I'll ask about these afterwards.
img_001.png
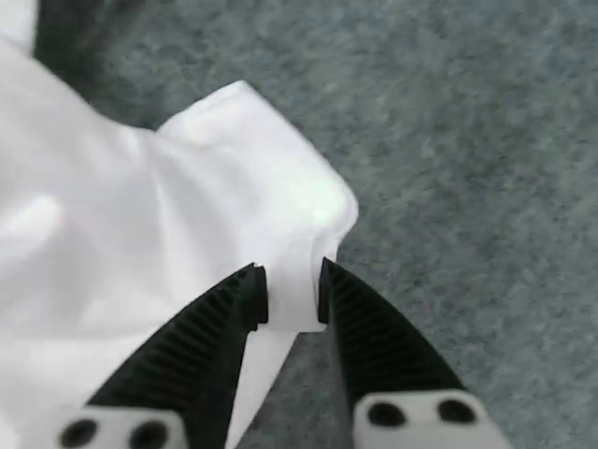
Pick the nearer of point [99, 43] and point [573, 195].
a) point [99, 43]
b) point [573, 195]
a) point [99, 43]
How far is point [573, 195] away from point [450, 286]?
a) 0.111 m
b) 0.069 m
b) 0.069 m
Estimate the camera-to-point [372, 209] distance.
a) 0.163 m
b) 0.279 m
a) 0.163 m
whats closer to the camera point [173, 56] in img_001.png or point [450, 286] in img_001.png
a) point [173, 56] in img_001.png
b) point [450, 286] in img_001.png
a) point [173, 56] in img_001.png
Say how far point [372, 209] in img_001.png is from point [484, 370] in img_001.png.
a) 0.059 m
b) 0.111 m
b) 0.111 m
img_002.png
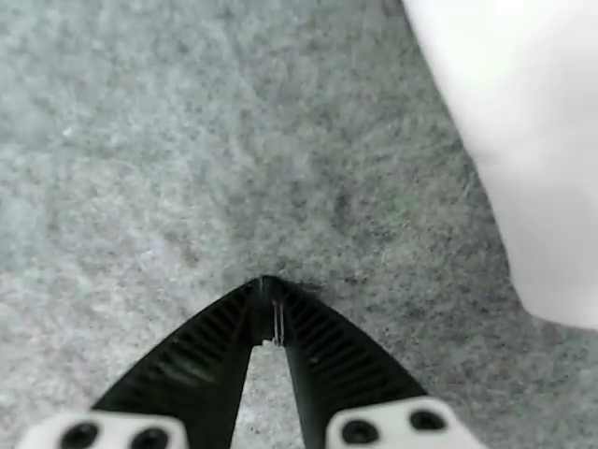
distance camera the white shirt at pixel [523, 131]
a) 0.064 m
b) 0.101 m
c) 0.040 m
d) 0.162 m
b) 0.101 m
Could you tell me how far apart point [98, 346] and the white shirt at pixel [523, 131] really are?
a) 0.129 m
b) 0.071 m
a) 0.129 m
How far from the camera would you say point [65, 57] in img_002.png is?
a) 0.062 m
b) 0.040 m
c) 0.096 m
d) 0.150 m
c) 0.096 m
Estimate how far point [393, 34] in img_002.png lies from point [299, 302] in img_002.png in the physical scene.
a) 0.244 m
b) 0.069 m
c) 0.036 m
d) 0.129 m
b) 0.069 m
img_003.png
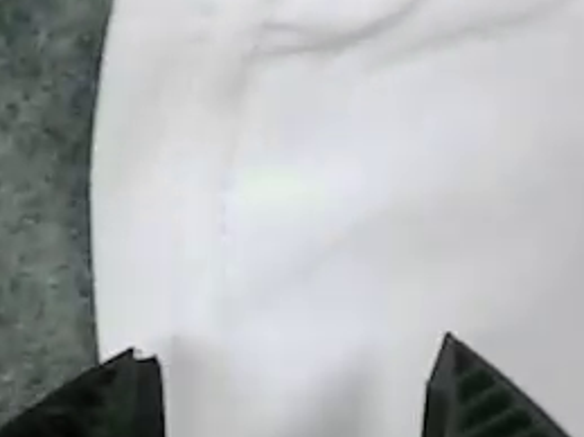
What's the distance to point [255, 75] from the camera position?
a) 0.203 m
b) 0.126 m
b) 0.126 m
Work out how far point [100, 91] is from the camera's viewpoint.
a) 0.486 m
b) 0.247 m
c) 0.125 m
c) 0.125 m
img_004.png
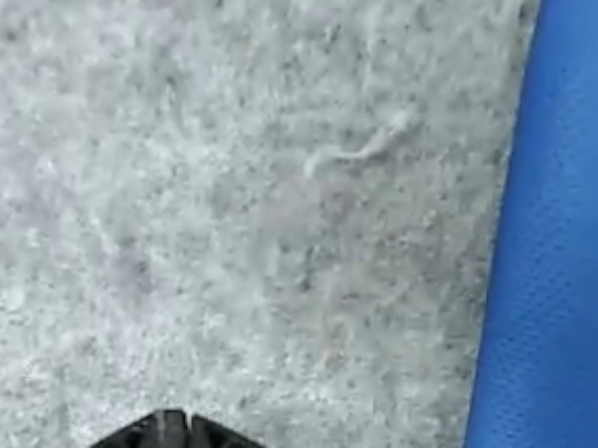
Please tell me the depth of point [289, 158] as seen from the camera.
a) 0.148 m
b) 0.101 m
a) 0.148 m
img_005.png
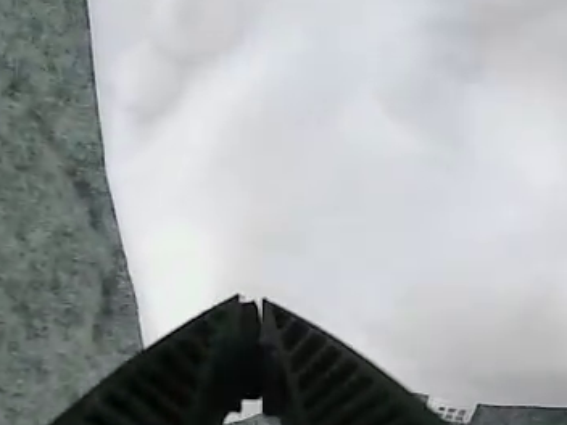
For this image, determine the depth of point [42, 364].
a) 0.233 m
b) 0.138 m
a) 0.233 m
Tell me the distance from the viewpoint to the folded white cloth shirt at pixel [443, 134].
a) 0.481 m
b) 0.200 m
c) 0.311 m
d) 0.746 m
b) 0.200 m
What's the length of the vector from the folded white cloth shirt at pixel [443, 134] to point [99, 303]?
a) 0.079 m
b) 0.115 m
b) 0.115 m
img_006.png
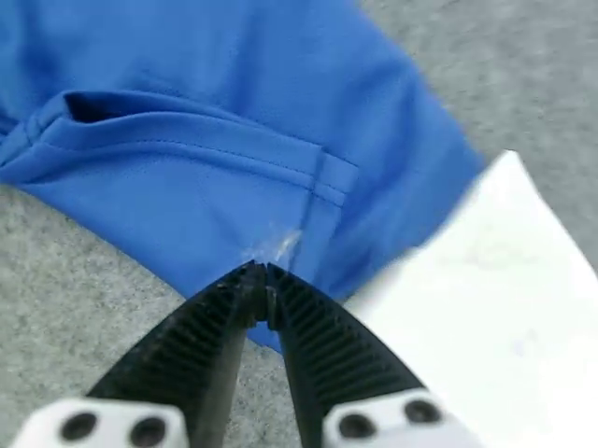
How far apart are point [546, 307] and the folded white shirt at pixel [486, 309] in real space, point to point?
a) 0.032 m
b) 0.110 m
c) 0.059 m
a) 0.032 m
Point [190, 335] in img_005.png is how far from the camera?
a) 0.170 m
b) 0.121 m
b) 0.121 m
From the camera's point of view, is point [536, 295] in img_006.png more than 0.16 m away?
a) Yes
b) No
a) Yes
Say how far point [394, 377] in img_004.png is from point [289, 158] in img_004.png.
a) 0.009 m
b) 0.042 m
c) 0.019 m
b) 0.042 m
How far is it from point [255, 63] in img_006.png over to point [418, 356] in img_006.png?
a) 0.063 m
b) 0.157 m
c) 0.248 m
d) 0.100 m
b) 0.157 m
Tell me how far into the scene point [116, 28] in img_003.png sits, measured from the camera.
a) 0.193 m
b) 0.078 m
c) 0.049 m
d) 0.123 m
d) 0.123 m
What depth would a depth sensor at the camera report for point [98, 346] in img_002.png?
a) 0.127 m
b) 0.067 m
a) 0.127 m
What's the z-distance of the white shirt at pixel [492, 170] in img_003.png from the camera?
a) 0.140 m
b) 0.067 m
a) 0.140 m
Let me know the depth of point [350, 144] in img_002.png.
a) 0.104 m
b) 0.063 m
a) 0.104 m
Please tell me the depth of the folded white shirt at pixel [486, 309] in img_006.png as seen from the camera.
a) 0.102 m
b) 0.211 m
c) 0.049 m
b) 0.211 m
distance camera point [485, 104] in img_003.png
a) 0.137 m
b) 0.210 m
a) 0.137 m
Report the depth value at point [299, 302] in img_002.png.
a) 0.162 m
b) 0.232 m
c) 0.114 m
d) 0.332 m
c) 0.114 m
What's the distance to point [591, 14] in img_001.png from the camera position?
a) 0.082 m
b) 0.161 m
b) 0.161 m
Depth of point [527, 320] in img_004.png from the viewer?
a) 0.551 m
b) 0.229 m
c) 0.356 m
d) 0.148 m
d) 0.148 m
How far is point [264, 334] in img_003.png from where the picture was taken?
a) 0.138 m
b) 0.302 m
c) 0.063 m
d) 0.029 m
a) 0.138 m
